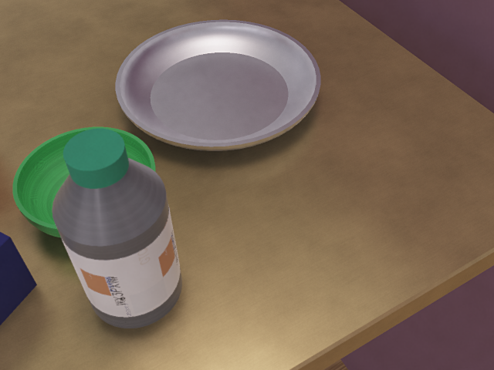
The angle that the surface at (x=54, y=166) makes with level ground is 48°.
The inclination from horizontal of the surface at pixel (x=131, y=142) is 82°.
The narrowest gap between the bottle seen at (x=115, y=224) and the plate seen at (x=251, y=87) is 85 millimetres.
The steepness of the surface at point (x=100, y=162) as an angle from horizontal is 0°.
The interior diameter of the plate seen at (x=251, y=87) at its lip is 171 millimetres.
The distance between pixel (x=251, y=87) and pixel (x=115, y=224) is 258 millimetres.
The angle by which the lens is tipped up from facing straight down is 42°.
